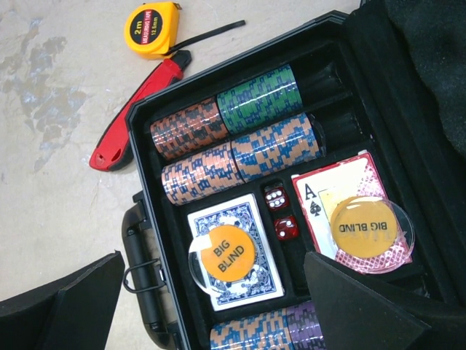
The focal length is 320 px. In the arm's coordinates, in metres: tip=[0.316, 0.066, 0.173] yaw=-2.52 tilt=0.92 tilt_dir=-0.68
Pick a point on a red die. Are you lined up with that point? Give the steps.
Red die: pixel (287, 231)
Going straight down, the gripper lands at: (266, 240)
Error right in the image ≈ 0.018 m
Error up in the image ≈ 0.008 m
Image right, in the arm's axes = (cos(yaw), sin(yaw)) = (cos(-2.52), sin(-2.52)) = (-0.813, -0.582)
Image up, in the arm's axes = (-sin(yaw), cos(yaw)) = (0.582, -0.813)
Move = error right · image right + error up · image up = 0.018 · (-0.813, -0.582) + 0.008 · (0.582, -0.813) = (-0.010, -0.017) m
Goal = tip + move = (0.316, 0.066) + (-0.010, -0.017) = (0.306, 0.049) m
Distance to move = √((-0.010)² + (-0.017)²) = 0.01972 m
Lined up (within 0.02 m)? 0.01972 < 0.02, so yes
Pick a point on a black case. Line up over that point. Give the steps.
Black case: pixel (375, 111)
Going straight down, the gripper lands at: (266, 240)
Error right in the image ≈ 0.091 m
Error up in the image ≈ 0.100 m
Image right, in the arm's axes = (cos(yaw), sin(yaw)) = (cos(-2.52), sin(-2.52)) = (-0.813, -0.582)
Image up, in the arm's axes = (-sin(yaw), cos(yaw)) = (0.582, -0.813)
Move = error right · image right + error up · image up = 0.091 · (-0.813, -0.582) + 0.100 · (0.582, -0.813) = (-0.016, -0.134) m
Goal = tip + move = (0.316, 0.066) + (-0.016, -0.134) = (0.300, -0.068) m
Distance to move = √((-0.016)² + (-0.134)²) = 0.135 m
Already lined up (within 0.02 m)? 0.135 ≥ 0.02, so no
